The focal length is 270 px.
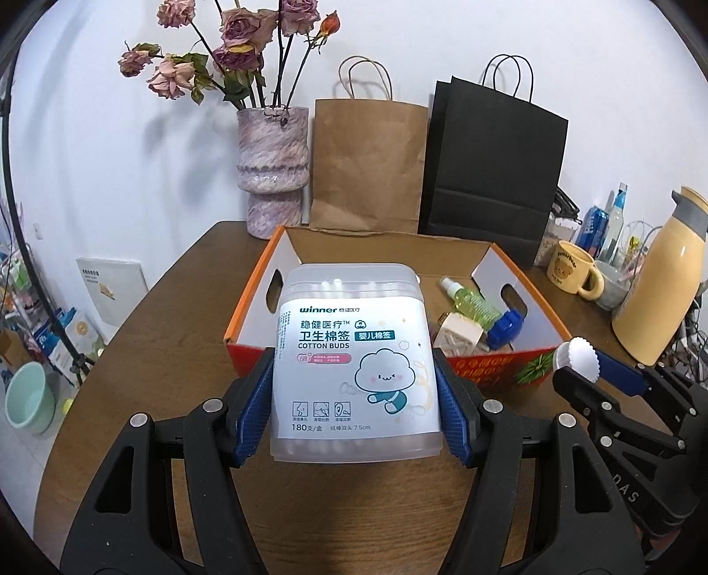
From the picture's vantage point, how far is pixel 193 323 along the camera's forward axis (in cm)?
28.9

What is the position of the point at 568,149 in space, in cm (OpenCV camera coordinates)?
(51.3, -31.1, 43.5)

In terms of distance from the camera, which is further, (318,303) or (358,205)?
(358,205)

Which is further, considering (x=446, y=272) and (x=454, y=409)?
(x=446, y=272)

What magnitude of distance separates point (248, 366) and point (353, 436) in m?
0.15

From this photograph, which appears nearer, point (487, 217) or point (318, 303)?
point (318, 303)

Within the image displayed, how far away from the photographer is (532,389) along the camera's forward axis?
23.9 centimetres

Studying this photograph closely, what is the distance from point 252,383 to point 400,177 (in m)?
0.44

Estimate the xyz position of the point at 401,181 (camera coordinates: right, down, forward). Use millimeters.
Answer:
(86, -175, 451)

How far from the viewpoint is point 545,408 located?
217 mm

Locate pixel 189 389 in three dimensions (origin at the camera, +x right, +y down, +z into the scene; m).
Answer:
(-0.157, 0.105, 0.214)

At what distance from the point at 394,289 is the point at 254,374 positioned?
0.07m

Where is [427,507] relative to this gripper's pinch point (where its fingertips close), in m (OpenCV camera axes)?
(0.057, 0.136, 0.016)

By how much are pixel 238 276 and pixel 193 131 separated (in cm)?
37.6

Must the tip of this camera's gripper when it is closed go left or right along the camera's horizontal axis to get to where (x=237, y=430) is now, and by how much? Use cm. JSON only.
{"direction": "left", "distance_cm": 3.2}

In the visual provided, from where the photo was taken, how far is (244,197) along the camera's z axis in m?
0.54

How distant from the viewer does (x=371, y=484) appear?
0.16 metres

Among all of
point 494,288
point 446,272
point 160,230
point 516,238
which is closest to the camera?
point 494,288

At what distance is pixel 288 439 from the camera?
0.249 ft

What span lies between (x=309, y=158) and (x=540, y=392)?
1.705 feet

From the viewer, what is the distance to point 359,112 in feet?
1.33

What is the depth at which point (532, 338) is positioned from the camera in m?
0.26

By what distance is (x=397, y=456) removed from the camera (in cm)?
7.5

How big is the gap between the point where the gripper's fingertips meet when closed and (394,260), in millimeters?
287

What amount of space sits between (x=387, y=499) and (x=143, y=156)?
0.79 metres

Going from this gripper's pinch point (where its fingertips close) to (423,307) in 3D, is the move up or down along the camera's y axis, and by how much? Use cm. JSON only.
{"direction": "up", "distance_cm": 2.4}

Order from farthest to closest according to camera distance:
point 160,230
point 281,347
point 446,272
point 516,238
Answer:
1. point 160,230
2. point 516,238
3. point 446,272
4. point 281,347
